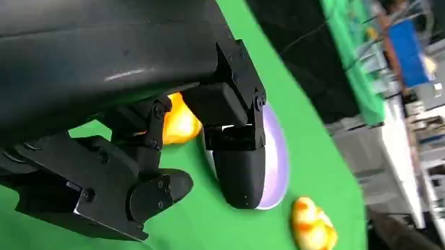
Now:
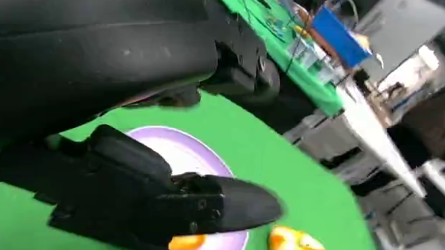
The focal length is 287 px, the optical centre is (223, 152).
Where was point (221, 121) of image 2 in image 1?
[282, 95]
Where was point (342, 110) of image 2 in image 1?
[381, 123]
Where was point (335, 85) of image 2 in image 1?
[384, 98]
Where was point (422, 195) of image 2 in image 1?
[420, 226]
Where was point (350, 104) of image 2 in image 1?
[389, 121]
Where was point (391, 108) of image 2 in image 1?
[421, 139]
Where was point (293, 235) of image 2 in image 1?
[314, 207]
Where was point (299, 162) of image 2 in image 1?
[330, 154]
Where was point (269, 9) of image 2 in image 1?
[351, 2]
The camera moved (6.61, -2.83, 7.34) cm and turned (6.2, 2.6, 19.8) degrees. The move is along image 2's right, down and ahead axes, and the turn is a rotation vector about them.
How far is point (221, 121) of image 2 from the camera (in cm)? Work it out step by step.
Match in image 1: (282, 95)
Lens distortion: small
Without the rotation = (282, 95) rotated by (-6.2, -2.6, -19.8) degrees = (251, 113)
Parallax in x = 251 − 221 = 30 px
Pixels from centre = 251 − 223 = 28 px
Depth = (focal length × move right − pixels from centre × move ahead) / parallax = (287 × 6.61 − 28 × 7.34) / 30 = (1897.07 − 205.52) / 30 = 1691.55 / 30 = 56.4 cm
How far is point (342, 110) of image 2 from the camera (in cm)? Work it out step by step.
Match in image 1: (381, 123)
Lens distortion: small
Without the rotation = (381, 123) rotated by (-6.2, -2.6, -19.8) degrees = (349, 106)
Parallax in x = 349 − 342 = 7 px, too small to triangulate
Estimated depth ≈ 106.7 cm
